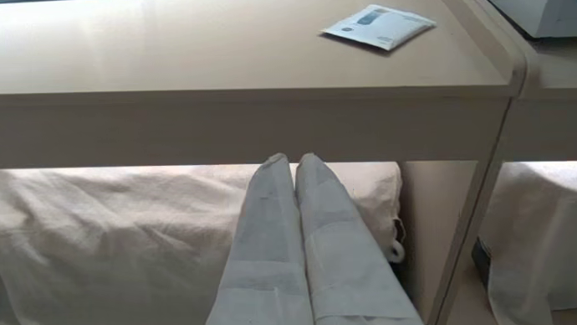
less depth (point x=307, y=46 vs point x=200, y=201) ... Point x=307, y=46
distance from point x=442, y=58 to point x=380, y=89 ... 110 mm
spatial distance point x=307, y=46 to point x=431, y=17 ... 196 mm
